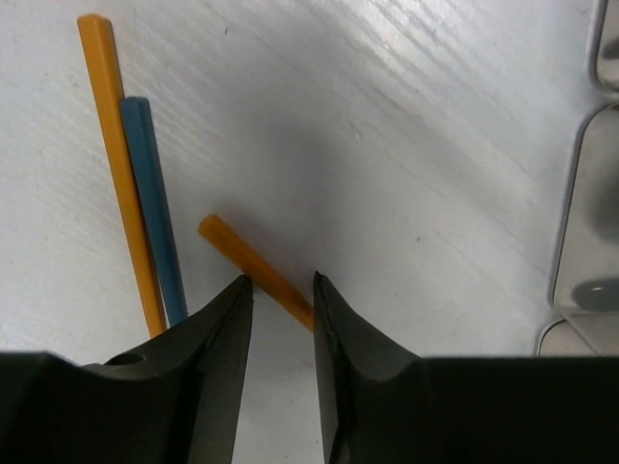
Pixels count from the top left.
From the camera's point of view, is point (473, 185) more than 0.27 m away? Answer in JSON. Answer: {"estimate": false}
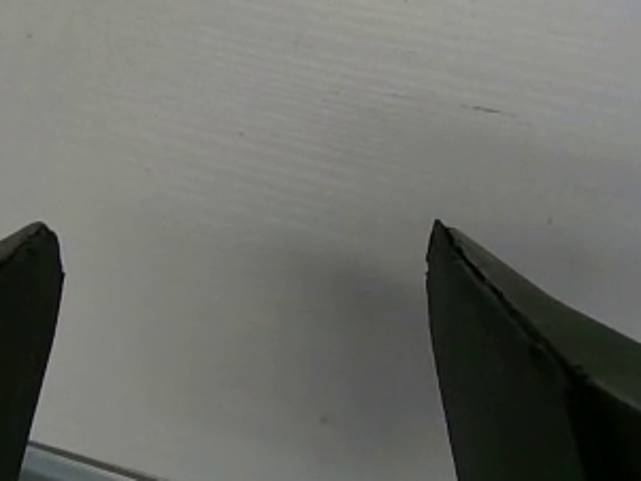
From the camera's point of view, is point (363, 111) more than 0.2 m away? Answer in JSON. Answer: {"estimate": true}
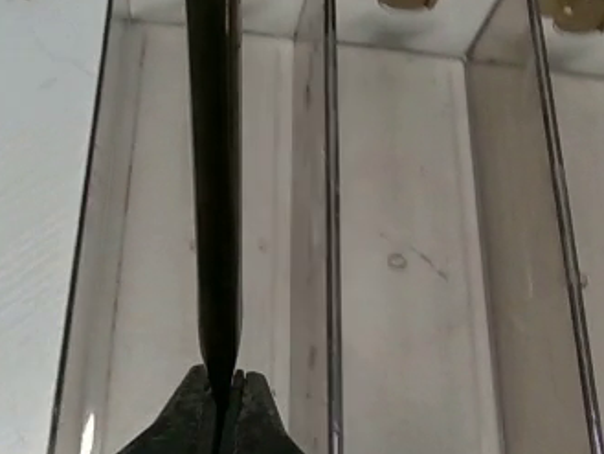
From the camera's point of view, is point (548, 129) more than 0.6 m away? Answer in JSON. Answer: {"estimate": false}
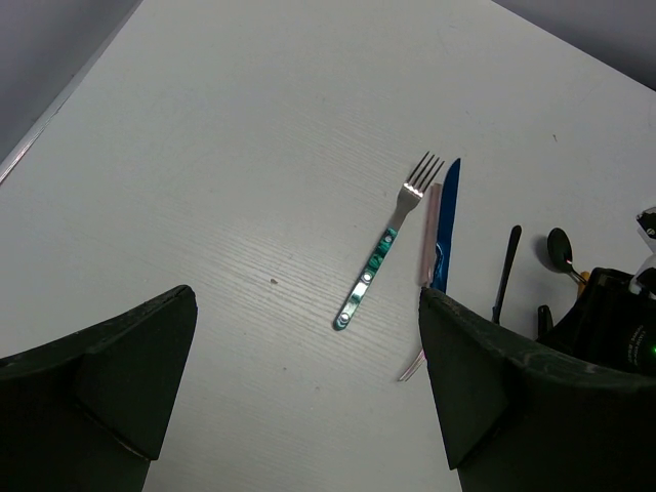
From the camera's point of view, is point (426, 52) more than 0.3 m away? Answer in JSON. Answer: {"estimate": true}
